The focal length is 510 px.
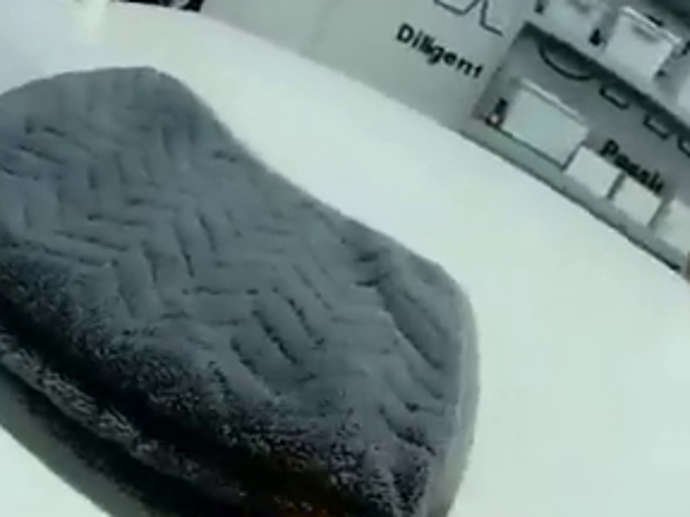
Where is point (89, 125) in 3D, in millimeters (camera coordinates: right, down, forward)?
(-108, -57, 190)

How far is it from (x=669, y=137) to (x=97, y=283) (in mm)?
2975

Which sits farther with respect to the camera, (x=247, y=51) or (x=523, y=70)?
(x=523, y=70)

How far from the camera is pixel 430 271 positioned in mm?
214

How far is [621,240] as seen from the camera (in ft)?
3.121

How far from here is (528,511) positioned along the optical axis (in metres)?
0.182

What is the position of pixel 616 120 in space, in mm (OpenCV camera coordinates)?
(1468, -781, 2419)

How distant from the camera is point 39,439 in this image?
124 millimetres

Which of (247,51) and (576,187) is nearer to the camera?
(247,51)

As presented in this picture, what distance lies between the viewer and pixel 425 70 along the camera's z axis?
2.650 meters

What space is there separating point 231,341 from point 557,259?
494 millimetres

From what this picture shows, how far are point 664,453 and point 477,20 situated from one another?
268.4 centimetres

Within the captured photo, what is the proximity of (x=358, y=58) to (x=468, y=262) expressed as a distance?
2.566 metres

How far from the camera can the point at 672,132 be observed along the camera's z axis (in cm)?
233.4

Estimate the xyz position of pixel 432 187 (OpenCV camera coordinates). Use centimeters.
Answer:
(9.6, -7.9, 55.4)

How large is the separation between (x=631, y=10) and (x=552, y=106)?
614 mm

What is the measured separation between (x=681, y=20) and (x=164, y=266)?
2993 millimetres

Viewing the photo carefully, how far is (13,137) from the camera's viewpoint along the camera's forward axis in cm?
16.3

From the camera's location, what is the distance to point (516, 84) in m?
2.228

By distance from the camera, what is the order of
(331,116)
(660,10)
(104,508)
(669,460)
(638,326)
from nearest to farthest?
(104,508) < (669,460) < (638,326) < (331,116) < (660,10)

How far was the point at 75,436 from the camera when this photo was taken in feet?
0.433

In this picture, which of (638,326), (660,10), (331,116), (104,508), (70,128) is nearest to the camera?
(104,508)

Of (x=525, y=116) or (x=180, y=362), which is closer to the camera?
(x=180, y=362)
